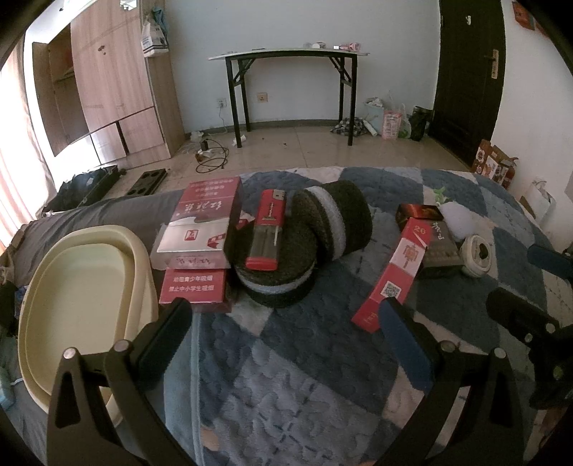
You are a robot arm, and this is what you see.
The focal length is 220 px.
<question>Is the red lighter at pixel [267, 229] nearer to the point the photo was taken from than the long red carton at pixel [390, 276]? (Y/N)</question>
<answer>N</answer>
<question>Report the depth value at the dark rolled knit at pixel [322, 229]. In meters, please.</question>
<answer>~0.170 m</answer>
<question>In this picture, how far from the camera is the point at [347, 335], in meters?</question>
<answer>~0.166 m</answer>
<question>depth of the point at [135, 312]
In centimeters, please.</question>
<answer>~15.7 cm</answer>
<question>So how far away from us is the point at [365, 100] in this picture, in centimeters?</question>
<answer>~175.1 cm</answer>
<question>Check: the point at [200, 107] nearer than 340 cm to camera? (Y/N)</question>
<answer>Y</answer>
